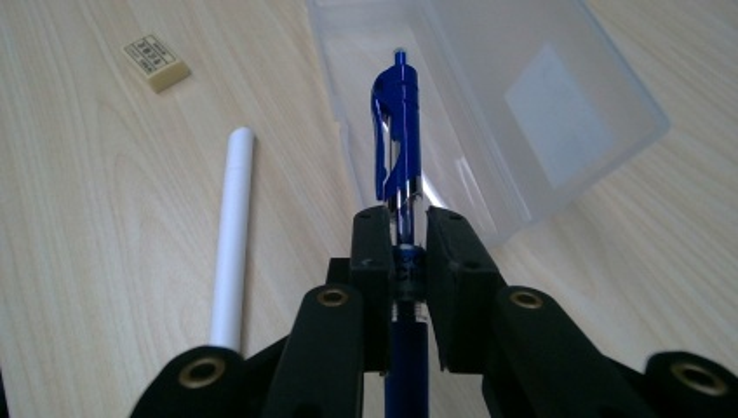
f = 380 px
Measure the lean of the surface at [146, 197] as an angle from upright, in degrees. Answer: 90
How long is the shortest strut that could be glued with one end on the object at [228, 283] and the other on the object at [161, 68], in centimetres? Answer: 5.8
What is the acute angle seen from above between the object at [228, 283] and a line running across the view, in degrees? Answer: 86
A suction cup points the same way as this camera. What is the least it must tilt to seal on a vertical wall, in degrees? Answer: 64
